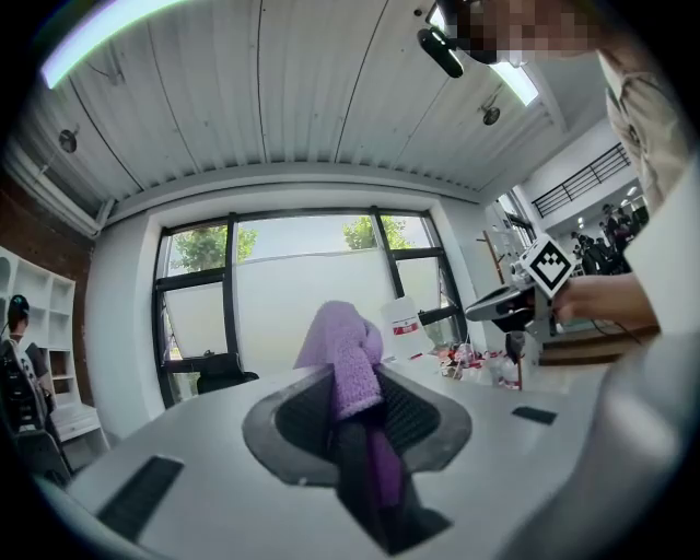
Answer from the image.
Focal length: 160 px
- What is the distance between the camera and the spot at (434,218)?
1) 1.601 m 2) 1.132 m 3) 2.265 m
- 3) 2.265 m
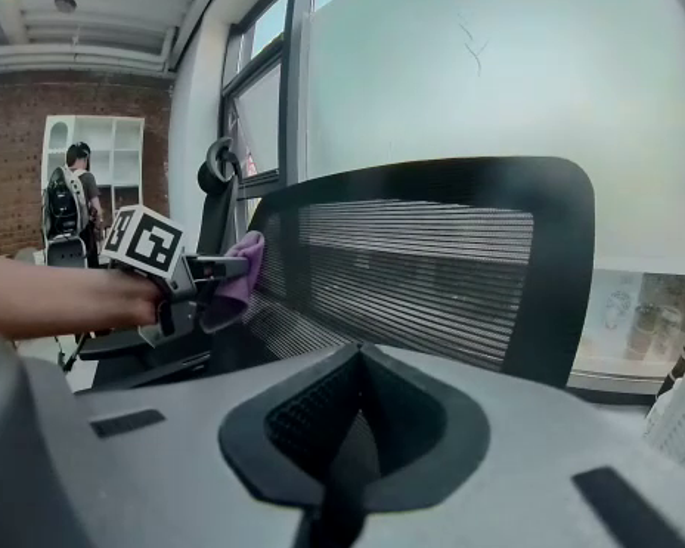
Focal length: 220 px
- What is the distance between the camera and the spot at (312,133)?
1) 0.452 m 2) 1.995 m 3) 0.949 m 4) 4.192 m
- 3) 0.949 m
